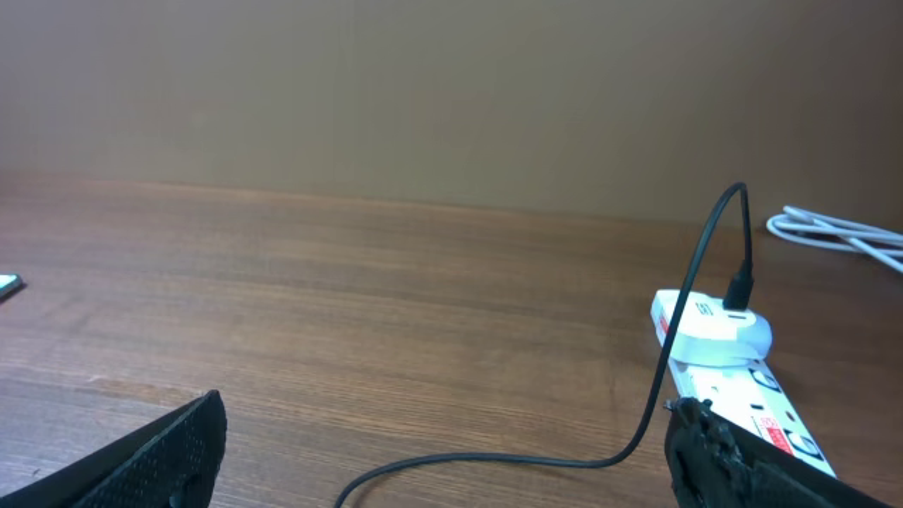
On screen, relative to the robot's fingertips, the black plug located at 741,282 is higher.
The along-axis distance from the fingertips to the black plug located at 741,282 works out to 8.3 inches.
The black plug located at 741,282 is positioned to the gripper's right.
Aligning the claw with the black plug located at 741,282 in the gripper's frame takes 8.1 inches to the right and 3.1 inches down.
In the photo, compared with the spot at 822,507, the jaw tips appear higher.
